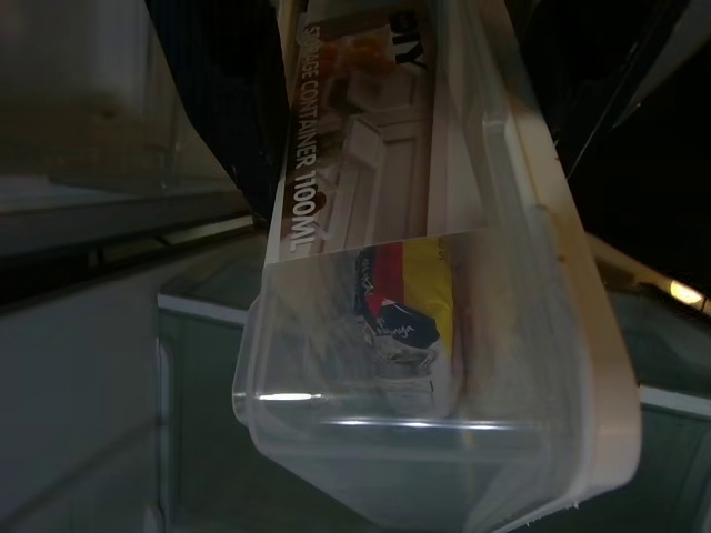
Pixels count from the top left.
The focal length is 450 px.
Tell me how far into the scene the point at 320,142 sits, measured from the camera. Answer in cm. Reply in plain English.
The point at 320,142 sits 8.7 cm from the camera.

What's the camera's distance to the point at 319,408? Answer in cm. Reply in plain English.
Looking through the camera, the point at 319,408 is about 7.6 cm away.

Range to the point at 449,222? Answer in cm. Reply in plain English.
The depth of the point at 449,222 is 7.4 cm.

